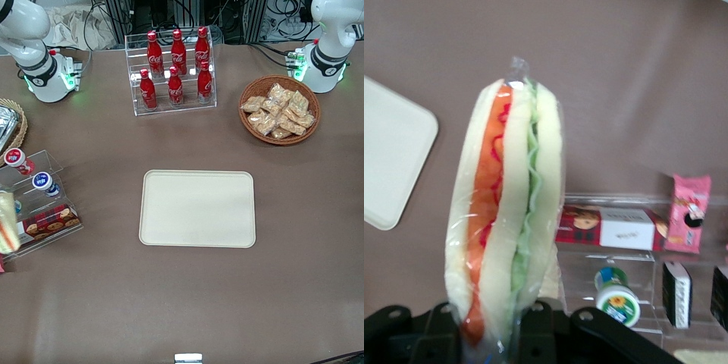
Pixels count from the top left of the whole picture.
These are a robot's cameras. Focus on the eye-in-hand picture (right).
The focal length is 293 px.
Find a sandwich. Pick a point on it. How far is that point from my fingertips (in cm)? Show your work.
Where the fingertips would meet: at (508, 283), depth: about 15.5 cm
Sandwich: at (505, 220), depth: about 12.2 cm
Forward = object depth - fingertip depth = 12.2 - 15.5 = -3.3 cm
Right of the fingertips: about 0.1 cm
Down from the fingertips: about -3.8 cm
Distance = sqrt(forward^2 + right^2 + down^2) = sqrt((-3.3)^2 + 0.1^2 + (-3.8)^2) = 5.0 cm
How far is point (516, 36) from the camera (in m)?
0.525
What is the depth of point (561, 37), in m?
0.513
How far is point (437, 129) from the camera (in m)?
0.566
